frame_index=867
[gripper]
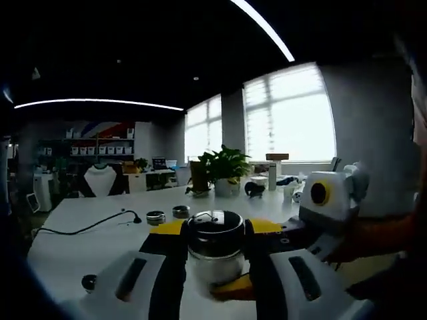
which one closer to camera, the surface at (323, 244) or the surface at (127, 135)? The surface at (323, 244), it seems.
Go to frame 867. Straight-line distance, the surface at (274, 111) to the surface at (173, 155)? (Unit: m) Around 3.82 metres.
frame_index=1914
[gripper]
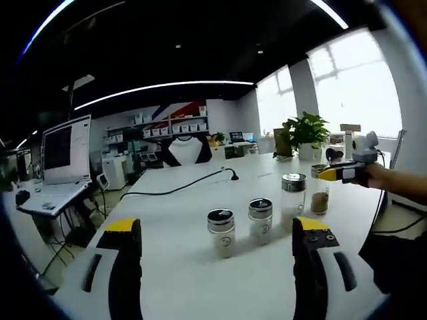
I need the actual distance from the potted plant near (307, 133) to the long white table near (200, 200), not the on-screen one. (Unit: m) Looks like 0.85 metres.
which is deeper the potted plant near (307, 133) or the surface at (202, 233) The potted plant near (307, 133) is further away.
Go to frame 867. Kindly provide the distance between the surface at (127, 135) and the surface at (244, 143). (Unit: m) It's about 4.03 metres.
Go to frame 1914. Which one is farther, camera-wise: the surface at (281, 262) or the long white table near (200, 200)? The long white table near (200, 200) is farther.
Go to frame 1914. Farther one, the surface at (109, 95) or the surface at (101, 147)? The surface at (101, 147).
